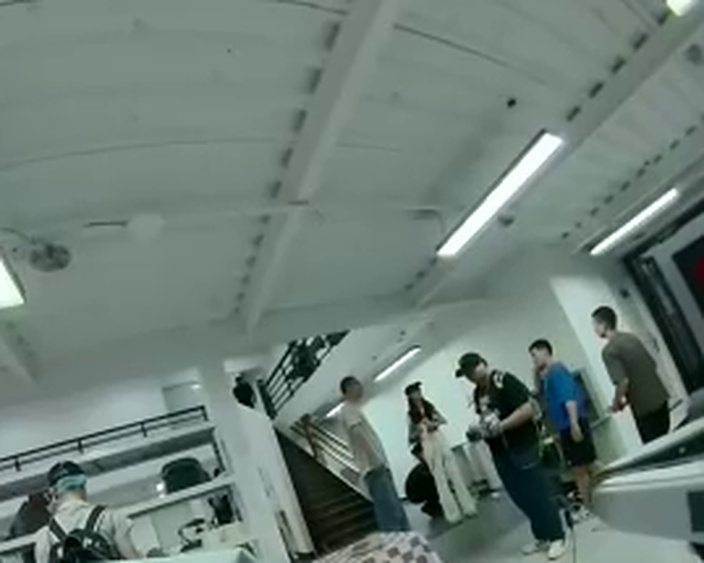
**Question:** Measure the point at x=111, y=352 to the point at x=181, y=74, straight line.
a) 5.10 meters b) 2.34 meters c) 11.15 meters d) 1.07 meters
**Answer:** b

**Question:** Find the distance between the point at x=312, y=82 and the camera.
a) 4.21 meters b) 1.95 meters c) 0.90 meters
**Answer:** b

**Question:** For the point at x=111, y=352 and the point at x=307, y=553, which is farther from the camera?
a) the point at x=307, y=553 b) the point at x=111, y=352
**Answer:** a

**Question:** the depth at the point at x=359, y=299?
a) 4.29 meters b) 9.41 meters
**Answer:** a

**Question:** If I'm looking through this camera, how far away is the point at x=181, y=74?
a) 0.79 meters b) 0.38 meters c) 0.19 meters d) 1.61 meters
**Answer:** d

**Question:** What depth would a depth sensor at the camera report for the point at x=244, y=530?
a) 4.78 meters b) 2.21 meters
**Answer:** b

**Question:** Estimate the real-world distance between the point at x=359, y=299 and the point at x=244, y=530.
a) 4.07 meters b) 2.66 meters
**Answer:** b

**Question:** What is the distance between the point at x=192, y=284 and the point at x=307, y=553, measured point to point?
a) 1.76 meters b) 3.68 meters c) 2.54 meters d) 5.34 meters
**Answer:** b

